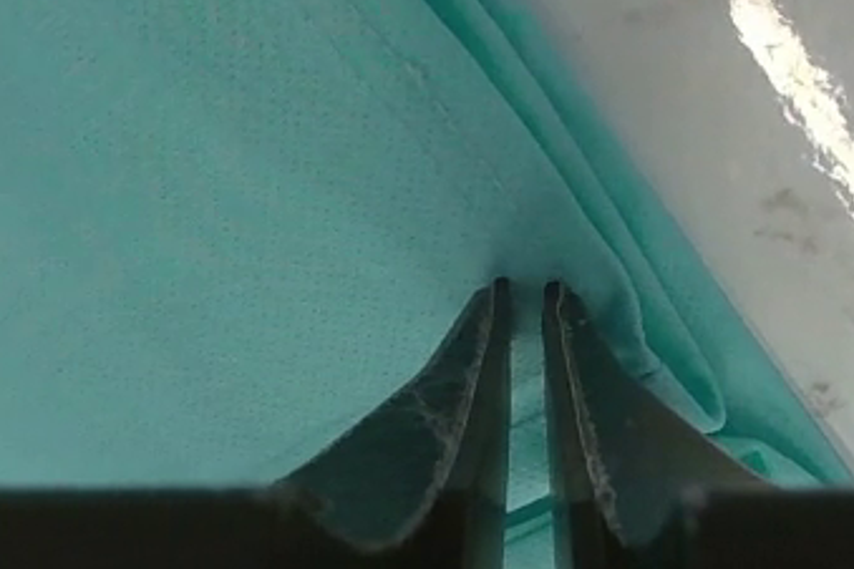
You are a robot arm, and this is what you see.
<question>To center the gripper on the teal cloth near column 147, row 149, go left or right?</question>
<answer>left</answer>
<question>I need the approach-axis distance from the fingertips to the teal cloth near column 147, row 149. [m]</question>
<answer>0.026 m</answer>
